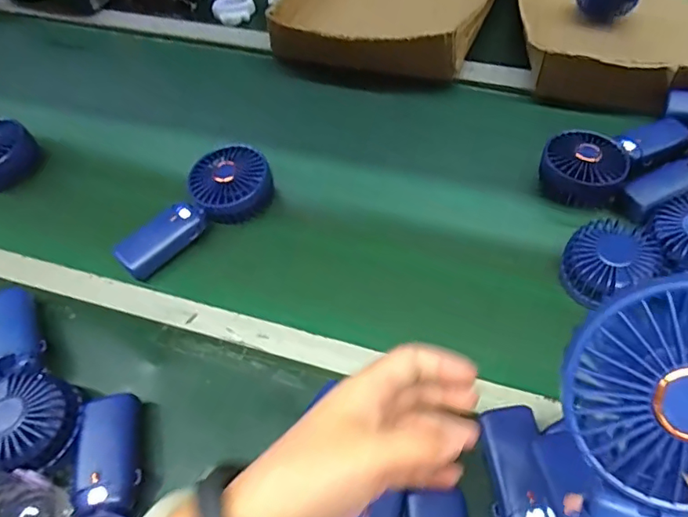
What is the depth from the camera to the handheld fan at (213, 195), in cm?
55.3
